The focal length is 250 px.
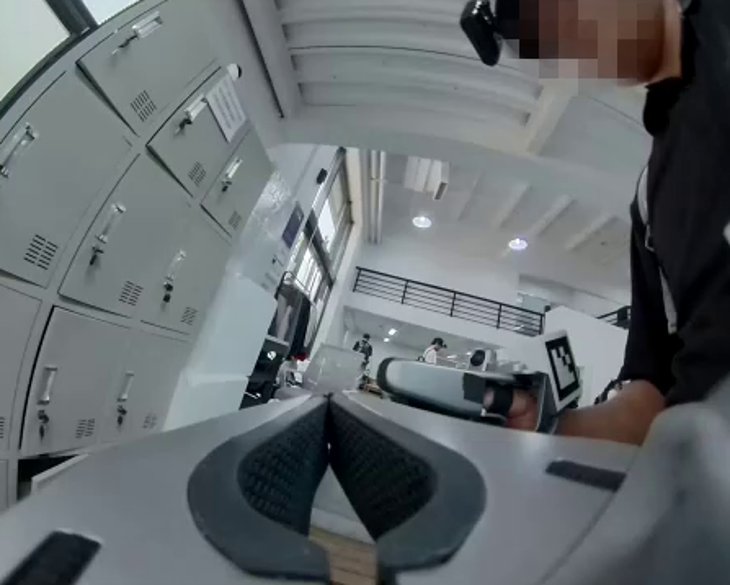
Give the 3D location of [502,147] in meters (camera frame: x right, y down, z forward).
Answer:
(1.000, -0.997, 1.510)

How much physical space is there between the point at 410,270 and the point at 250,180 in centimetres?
587.2

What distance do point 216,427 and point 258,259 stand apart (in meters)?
1.398

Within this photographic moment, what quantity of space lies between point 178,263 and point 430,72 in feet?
6.186

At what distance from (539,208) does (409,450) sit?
6.416 m

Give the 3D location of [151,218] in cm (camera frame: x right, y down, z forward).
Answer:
(-61.7, -21.6, 53.7)

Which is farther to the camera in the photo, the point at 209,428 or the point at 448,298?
the point at 448,298

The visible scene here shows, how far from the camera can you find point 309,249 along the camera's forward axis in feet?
12.923

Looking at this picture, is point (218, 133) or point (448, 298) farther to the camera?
point (448, 298)

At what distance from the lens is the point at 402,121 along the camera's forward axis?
5.225ft

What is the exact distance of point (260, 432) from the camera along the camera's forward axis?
0.237 feet

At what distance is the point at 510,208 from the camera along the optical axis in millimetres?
5065

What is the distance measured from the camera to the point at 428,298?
21.124 ft

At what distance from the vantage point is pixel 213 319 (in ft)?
3.043

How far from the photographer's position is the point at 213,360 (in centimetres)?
95.3

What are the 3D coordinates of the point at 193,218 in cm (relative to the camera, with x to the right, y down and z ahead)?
(-59.1, -26.0, 70.7)

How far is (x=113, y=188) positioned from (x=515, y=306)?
7.897 m

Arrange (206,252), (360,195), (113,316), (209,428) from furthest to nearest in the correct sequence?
(360,195), (206,252), (113,316), (209,428)

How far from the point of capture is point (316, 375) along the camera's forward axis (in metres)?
2.059

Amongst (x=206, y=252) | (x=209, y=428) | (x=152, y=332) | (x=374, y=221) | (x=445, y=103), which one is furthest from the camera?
(x=374, y=221)

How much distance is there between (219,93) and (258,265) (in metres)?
0.922

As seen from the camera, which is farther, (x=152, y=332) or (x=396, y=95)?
(x=396, y=95)

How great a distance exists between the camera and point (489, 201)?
5138mm
